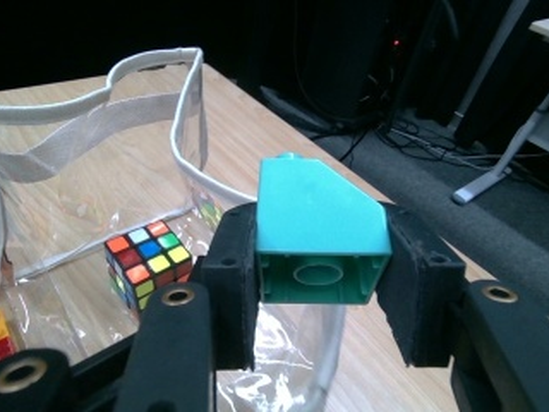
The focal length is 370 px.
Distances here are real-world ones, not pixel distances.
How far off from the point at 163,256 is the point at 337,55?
156.5cm

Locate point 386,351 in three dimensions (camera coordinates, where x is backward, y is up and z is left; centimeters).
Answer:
(-35.6, -14.0, -10.9)

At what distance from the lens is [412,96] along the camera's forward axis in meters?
2.20

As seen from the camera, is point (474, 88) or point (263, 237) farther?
point (474, 88)

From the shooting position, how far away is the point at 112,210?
0.42 meters

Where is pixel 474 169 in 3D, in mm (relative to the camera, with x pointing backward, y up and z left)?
(-1888, 191, -1032)

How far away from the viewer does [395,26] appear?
5.638 ft

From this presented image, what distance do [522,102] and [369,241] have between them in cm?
213.9

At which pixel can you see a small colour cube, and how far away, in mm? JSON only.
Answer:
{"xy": [143, 261], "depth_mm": 316}

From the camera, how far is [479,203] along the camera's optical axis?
1.67 metres

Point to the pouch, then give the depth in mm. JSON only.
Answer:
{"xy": [78, 138], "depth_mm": 269}

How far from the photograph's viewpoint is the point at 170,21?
1299mm

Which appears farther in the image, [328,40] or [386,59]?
[386,59]

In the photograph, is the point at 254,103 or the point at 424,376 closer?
the point at 424,376

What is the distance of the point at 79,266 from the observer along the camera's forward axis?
36.8 centimetres

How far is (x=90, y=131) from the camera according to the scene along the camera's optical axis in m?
0.28

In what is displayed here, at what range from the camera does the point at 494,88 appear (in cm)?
180.1

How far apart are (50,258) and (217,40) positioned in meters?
1.38

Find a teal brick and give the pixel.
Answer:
(319, 230)

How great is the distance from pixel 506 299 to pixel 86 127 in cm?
28.7
